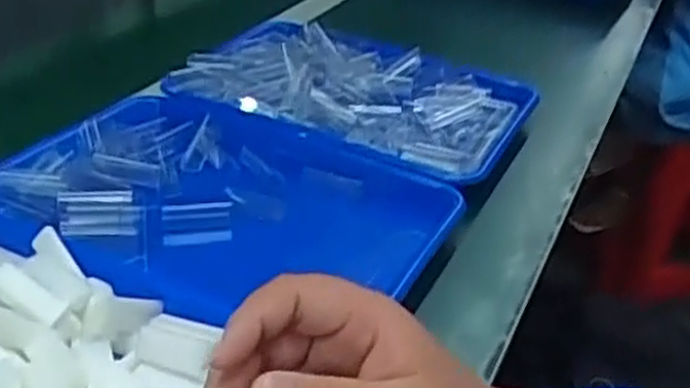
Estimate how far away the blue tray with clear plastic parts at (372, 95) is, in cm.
80.6
